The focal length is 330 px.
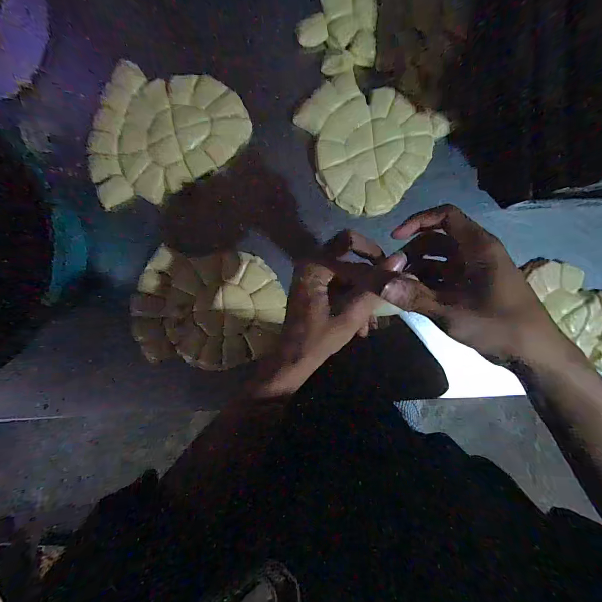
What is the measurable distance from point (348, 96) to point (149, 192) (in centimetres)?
31.2

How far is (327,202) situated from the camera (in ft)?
1.562

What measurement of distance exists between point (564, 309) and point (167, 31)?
0.695 m

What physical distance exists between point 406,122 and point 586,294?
0.375 meters

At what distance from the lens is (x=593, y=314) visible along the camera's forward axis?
504 millimetres

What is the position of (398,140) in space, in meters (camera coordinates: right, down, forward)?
(0.138, -0.229, 0.469)

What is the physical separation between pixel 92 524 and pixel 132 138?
1.468ft

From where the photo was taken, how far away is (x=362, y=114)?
1.534 ft

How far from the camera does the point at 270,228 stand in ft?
1.582

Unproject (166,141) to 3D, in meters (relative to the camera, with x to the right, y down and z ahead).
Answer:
(-0.184, -0.218, 0.450)

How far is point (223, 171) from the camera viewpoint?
469 mm

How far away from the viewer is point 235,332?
0.476m

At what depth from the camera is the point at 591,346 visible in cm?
50.9

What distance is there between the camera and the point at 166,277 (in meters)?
0.470

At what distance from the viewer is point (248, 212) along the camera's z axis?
479mm

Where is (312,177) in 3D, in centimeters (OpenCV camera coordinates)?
(1.7, -17.8, 47.5)

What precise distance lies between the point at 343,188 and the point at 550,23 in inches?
11.90

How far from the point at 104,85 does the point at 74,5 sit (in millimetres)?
83
